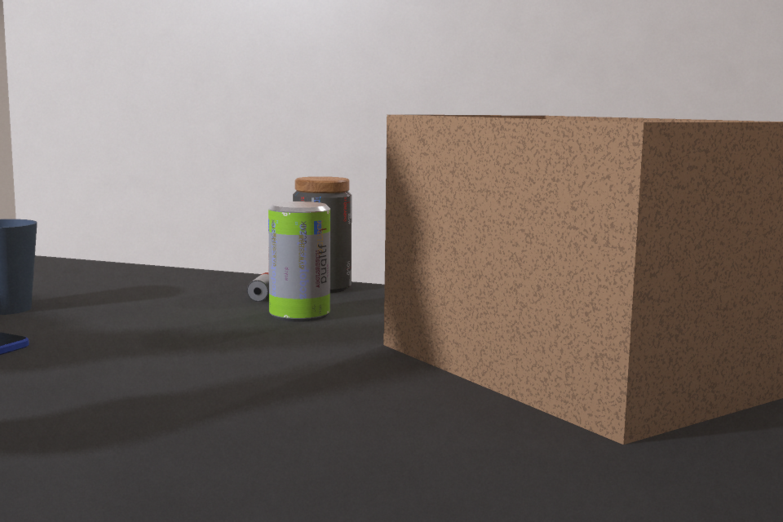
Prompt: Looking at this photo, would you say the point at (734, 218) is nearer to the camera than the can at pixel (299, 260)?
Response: Yes.

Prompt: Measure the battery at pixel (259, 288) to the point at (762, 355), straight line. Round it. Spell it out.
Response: Fifty-six centimetres.

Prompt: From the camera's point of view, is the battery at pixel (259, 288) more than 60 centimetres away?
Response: Yes.

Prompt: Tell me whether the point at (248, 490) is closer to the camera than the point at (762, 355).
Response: Yes.

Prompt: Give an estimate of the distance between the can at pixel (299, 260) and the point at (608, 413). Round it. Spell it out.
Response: Forty-one centimetres.

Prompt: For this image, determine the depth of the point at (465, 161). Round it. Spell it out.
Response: Seventy-three centimetres.

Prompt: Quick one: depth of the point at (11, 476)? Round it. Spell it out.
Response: Fifty-five centimetres.

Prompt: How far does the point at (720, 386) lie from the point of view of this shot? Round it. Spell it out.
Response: Sixty-six centimetres.

